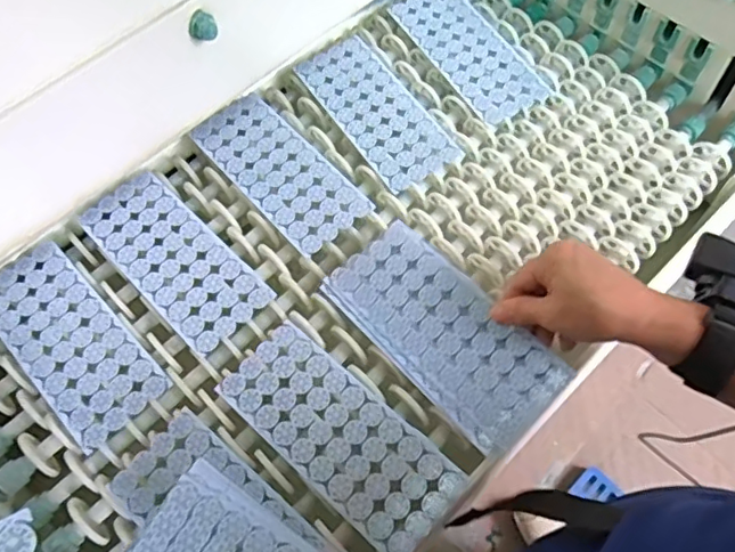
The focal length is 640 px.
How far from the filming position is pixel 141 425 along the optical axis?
51.2 cm

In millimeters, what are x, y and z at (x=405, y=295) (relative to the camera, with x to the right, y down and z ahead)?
(31, 16, 524)

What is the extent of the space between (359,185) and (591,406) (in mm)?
1049

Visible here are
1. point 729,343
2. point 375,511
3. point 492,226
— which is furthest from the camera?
point 492,226

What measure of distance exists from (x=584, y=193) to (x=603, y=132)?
0.257ft

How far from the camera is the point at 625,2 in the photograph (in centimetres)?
63.8

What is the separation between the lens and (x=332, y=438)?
48.3 cm

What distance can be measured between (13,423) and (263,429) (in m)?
0.212

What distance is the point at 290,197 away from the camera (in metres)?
0.590

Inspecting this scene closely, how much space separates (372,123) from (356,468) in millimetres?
329

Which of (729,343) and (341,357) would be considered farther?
(341,357)

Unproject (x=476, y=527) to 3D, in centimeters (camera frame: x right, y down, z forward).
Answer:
(23.6, 54.1, 136.7)

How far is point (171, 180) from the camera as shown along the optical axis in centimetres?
62.7

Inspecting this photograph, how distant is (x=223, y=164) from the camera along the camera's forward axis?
61.4 cm

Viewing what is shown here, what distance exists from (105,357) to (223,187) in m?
0.190

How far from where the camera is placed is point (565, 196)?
587 mm

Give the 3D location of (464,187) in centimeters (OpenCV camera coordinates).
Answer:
(9.1, -8.3, 59.4)

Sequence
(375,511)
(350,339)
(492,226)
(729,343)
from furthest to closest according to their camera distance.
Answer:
(492,226)
(350,339)
(375,511)
(729,343)

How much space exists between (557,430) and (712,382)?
111.2 cm

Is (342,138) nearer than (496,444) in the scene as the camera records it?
No

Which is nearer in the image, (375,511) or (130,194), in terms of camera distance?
(375,511)

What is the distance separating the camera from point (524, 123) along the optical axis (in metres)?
0.627

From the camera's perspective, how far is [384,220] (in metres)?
0.597
